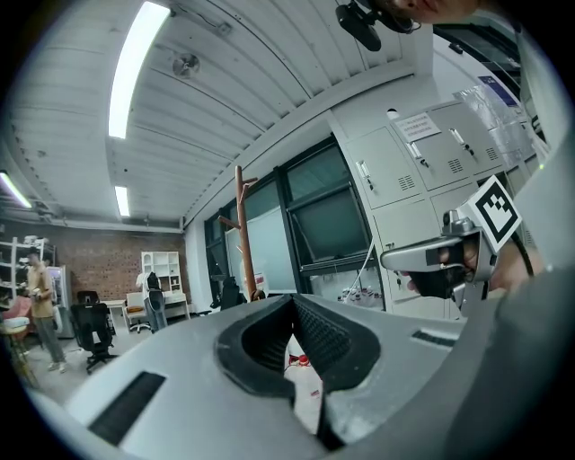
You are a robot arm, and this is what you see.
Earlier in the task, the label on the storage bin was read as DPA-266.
Q: How far does the camera sit from the stand at (244, 235)? No need to be exact. Spell it out.
A: fifty-three centimetres
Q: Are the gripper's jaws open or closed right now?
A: The gripper is open, with a gap between its jaws.
Q: I'd like to know the distance between pixel (245, 127) and pixel (172, 252). No need to be exact. Spell it out.
A: three hundred eighty-two centimetres
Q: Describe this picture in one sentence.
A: A fisheye view from a gripper shows a workshop-like room with lockers, windows, a wooden coat rack, office chairs and a few people in it.
Q: Please report the distance between the lens and pixel (372, 200). No need to be exact. Spell it out.
A: sixty-two centimetres
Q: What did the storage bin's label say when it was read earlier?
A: The storage bin's label said DPA-266.
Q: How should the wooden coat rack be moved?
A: Keep it upright, holding the pole.
